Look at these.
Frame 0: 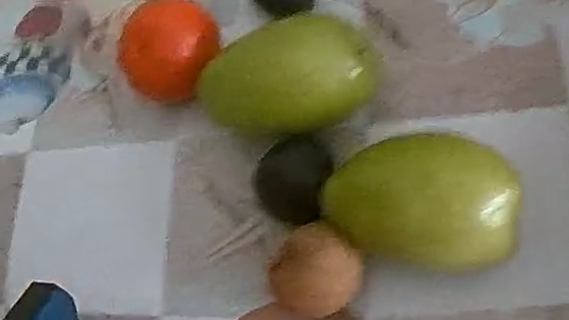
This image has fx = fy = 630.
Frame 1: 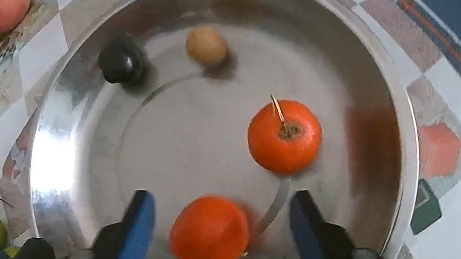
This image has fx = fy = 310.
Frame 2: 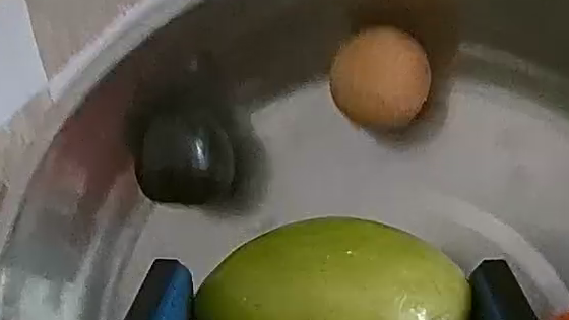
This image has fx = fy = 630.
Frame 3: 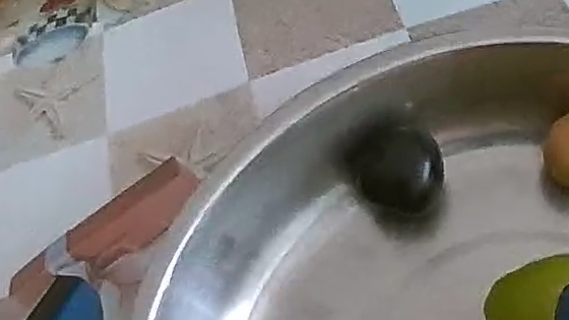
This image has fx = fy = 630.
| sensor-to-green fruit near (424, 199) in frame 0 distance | 15.3 cm |
